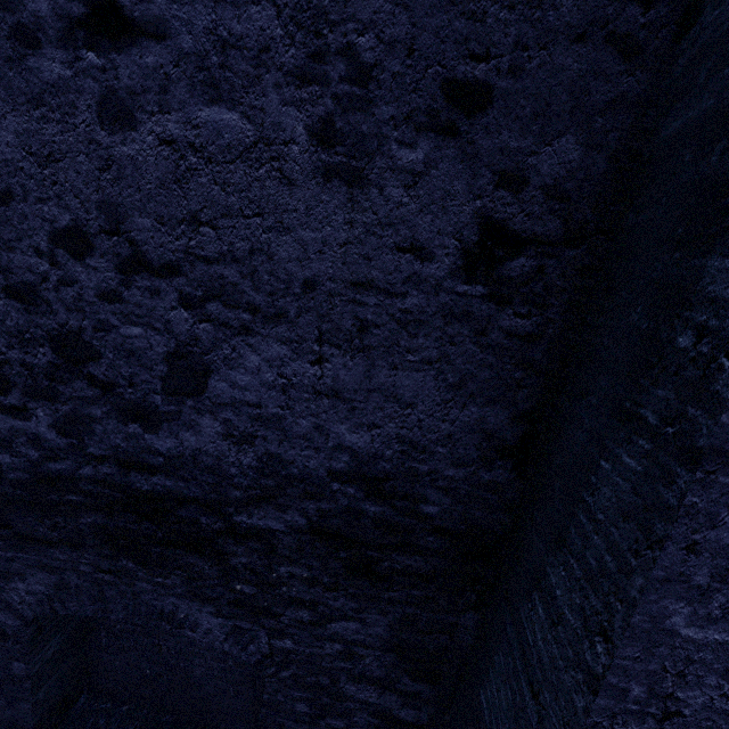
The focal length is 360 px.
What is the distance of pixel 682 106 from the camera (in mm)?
1206

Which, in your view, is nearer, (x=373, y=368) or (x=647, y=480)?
(x=647, y=480)

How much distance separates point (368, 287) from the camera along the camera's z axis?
5.14 ft

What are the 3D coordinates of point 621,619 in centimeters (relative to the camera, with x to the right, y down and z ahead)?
(74, 73, 105)

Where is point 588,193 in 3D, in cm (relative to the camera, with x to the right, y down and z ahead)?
(89, -68, 144)

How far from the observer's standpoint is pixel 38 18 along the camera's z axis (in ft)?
4.49

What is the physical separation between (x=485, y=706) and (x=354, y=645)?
71 cm

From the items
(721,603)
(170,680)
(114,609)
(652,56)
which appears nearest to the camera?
(721,603)

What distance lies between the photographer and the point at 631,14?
130 centimetres

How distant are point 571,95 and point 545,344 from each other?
95cm

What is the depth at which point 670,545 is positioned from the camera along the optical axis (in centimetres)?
96

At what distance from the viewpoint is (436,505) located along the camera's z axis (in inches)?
71.5

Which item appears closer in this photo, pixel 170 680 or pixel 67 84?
pixel 67 84

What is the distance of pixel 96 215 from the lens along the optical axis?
1.54 meters

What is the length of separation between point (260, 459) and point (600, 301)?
167 centimetres

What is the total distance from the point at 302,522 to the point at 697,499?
157 centimetres

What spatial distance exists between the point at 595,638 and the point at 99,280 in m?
2.29

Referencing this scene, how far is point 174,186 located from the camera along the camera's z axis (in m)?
1.50

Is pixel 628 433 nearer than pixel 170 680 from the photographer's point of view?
Yes

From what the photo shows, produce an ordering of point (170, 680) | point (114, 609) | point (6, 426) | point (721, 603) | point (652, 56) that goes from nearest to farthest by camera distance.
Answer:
point (721, 603), point (652, 56), point (6, 426), point (114, 609), point (170, 680)

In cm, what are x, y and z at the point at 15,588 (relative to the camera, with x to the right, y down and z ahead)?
(-196, 126, 205)

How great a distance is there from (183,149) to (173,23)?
0.42 meters

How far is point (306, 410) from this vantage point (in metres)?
1.72
